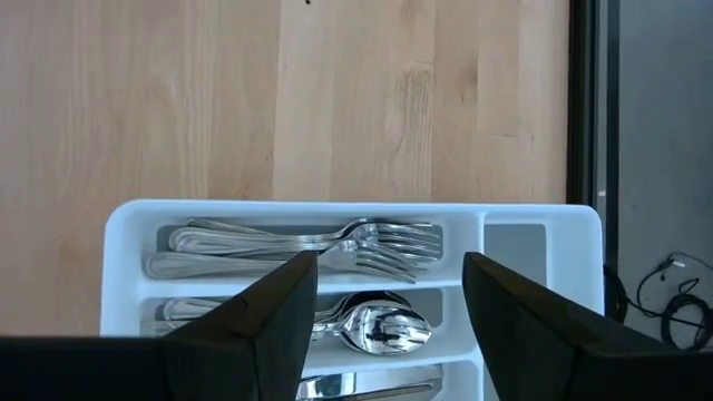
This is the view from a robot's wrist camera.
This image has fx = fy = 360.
Input: Check if point column 77, row 246 is closer to camera than point column 492, row 173.
A: Yes B: No
Output: A
Input: Check if point column 540, row 341 is closer to camera than point column 421, row 340.
A: Yes B: No
Output: A
Input: Check if point column 20, row 240 is closer to camera than point column 553, row 321.
A: No B: Yes
Output: A
Input: Would you say point column 467, row 173 sits under 70 cm away from the camera?
A: No B: Yes
Output: B
